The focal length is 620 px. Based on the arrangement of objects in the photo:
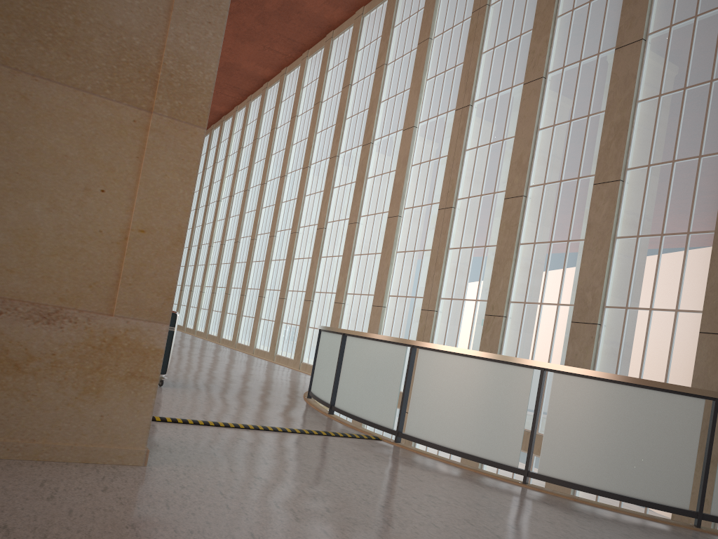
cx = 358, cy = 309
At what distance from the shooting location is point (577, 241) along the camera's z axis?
15891 mm

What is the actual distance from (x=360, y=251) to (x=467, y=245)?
7156mm

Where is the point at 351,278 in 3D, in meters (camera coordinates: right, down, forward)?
(-0.31, -1.33, 26.34)

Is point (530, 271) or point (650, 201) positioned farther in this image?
point (530, 271)

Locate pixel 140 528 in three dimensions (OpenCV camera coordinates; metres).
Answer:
(-1.61, 1.61, 4.59)

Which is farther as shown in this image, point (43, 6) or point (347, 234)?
point (347, 234)

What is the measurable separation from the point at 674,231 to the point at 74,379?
12.5 metres

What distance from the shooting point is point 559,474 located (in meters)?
8.59

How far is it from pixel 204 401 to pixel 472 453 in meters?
5.08

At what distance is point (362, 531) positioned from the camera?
17.8ft

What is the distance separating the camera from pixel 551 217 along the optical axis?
1684 cm

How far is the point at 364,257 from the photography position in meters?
25.6

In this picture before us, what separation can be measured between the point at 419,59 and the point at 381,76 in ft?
9.89

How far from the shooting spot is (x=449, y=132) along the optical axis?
21798 millimetres

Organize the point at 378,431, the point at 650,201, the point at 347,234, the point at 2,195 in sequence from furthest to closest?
the point at 347,234 > the point at 378,431 > the point at 650,201 > the point at 2,195

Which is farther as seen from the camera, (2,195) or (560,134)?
(560,134)

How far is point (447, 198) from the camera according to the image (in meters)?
21.0

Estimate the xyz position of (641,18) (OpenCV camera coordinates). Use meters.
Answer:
(6.91, -7.11, 15.15)

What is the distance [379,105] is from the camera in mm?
26759

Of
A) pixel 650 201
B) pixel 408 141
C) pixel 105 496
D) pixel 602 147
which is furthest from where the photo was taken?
pixel 408 141

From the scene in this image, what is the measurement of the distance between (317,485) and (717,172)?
1111 cm

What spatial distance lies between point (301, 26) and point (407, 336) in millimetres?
19984

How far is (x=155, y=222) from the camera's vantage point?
627cm
